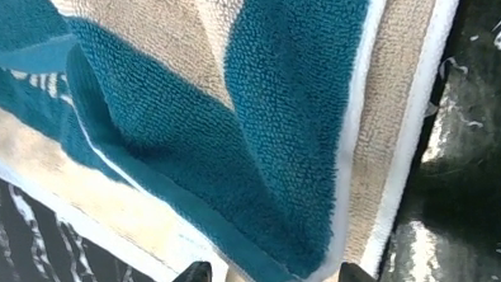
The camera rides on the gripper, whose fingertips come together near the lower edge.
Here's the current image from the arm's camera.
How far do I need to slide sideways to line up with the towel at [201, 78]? 2.7 centimeters left
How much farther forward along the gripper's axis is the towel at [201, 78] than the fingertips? 7.1 centimeters
